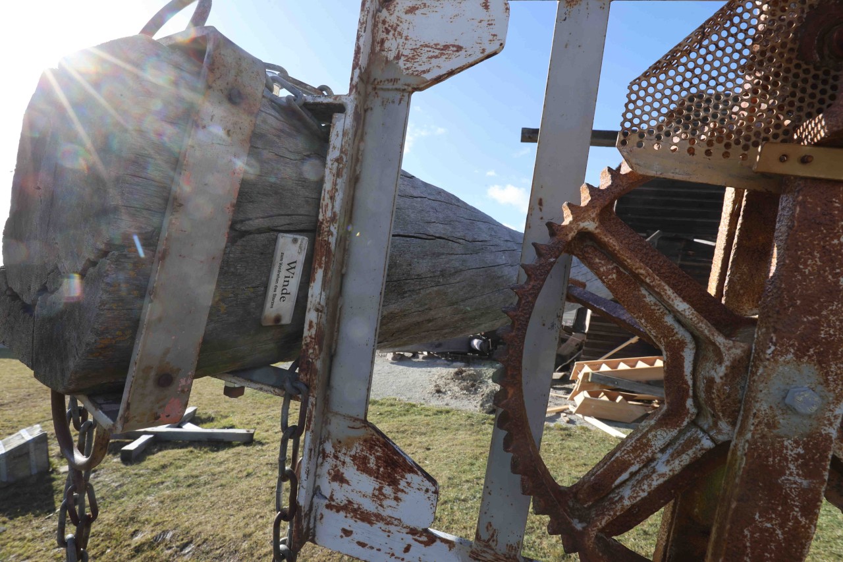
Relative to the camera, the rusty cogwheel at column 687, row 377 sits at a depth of 69.7 cm.
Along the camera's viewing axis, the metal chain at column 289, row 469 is 72.8 cm out.
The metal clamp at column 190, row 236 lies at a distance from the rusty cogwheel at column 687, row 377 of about 64.1 cm.
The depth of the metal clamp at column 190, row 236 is 63.6 cm.
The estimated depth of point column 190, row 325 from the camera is 65.3 cm.
